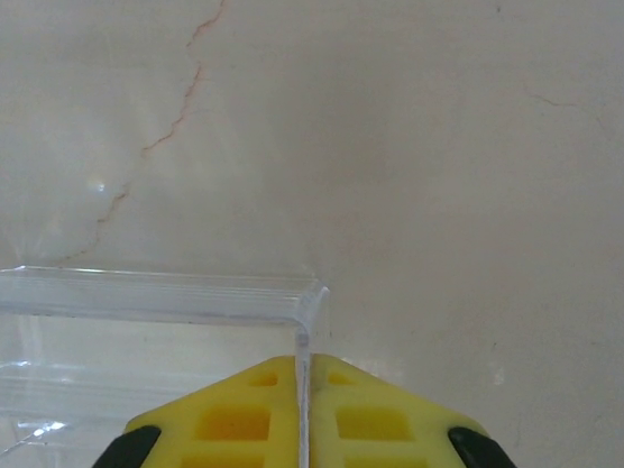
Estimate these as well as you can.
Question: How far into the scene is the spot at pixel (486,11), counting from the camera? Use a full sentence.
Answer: Along the camera's viewing axis, the spot at pixel (486,11) is 11.4 centimeters out.

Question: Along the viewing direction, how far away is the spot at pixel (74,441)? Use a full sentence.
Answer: The camera depth at the spot at pixel (74,441) is 16.7 centimeters.

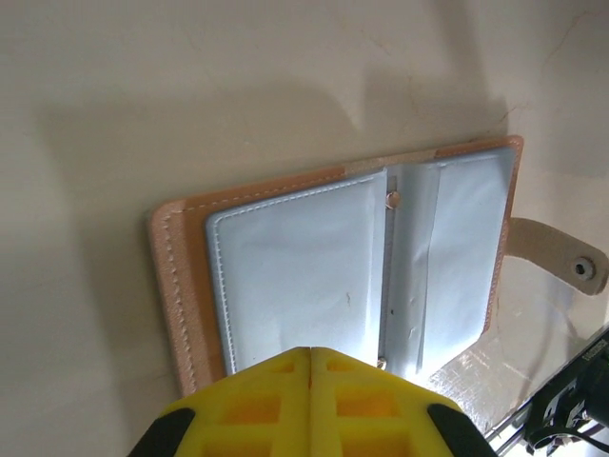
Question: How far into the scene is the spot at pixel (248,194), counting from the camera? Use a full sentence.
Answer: Along the camera's viewing axis, the spot at pixel (248,194) is 9.8 centimeters out.

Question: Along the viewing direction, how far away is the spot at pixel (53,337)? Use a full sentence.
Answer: The camera depth at the spot at pixel (53,337) is 8.6 centimeters.

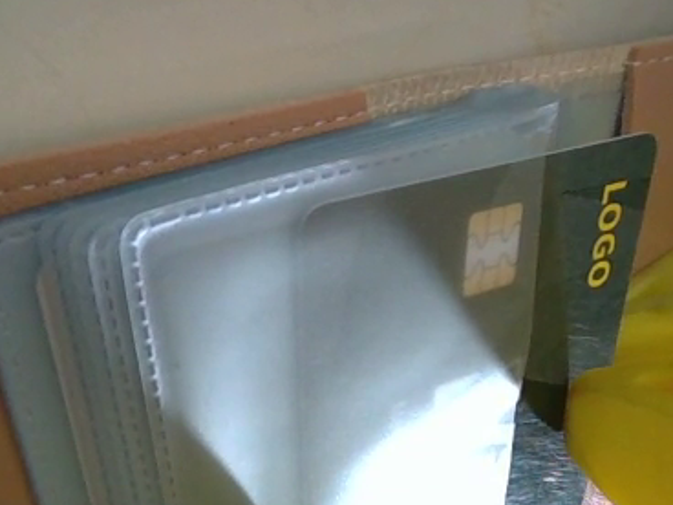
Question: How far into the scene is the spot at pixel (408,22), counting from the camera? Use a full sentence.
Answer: Along the camera's viewing axis, the spot at pixel (408,22) is 9.0 centimeters out.

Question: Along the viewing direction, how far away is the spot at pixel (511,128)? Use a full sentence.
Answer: The camera depth at the spot at pixel (511,128) is 8.8 centimeters.

